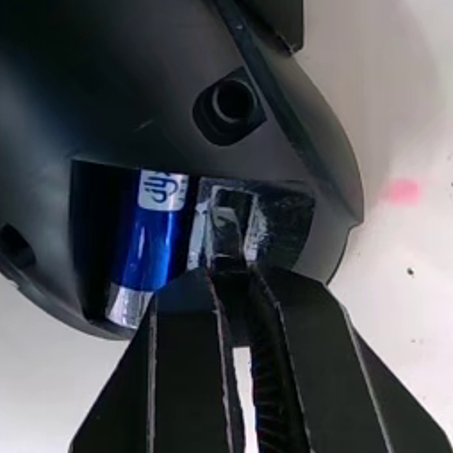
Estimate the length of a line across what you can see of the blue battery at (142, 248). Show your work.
Actual size ≈ 1.0 cm
Edges: (118, 243), (177, 255)
Size in the image = √((177 - 118)² + (255 - 243)²) = 60 px
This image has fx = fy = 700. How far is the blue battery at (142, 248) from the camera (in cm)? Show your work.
Distance from the camera = focal length × actual size / size in the image = 700 × 1.0 / 60 = 11.7 cm
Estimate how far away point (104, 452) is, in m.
0.065
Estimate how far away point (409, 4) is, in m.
0.112
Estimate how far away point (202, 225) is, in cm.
11.7
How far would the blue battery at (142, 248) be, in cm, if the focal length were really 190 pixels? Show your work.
Distance from the camera = focal length × actual size / size in the image = 190 × 1.0 / 60 = 3.2 cm
